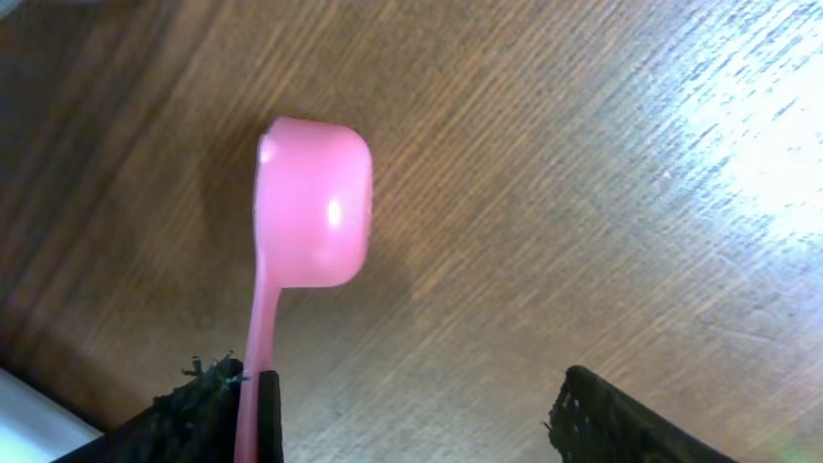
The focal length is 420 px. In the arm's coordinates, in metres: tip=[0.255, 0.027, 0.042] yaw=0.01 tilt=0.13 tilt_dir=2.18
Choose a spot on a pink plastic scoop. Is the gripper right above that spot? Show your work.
Pink plastic scoop: at (313, 194)
Spot straight below the gripper: (419, 282)
Error right in the picture ~ -0.030 m
Error up in the picture ~ 0.036 m
Picture right, in the arm's axes = (cos(yaw), sin(yaw)) = (cos(0.01), sin(0.01)) = (1.000, 0.010)
Picture up, in the arm's axes = (-sin(yaw), cos(yaw)) = (-0.010, 1.000)
Move = error right * picture right + error up * picture up = -0.030 * (1.000, 0.010) + 0.036 * (-0.010, 1.000) = (-0.030, 0.036) m
New position = tip + move = (0.255, 0.027) + (-0.030, 0.036) = (0.225, 0.063) m
Distance to move = sqrt((-0.030)**2 + 0.036**2) = 0.047 m
Lined up (within 0.02 m)? 0.047 >= 0.02, so no
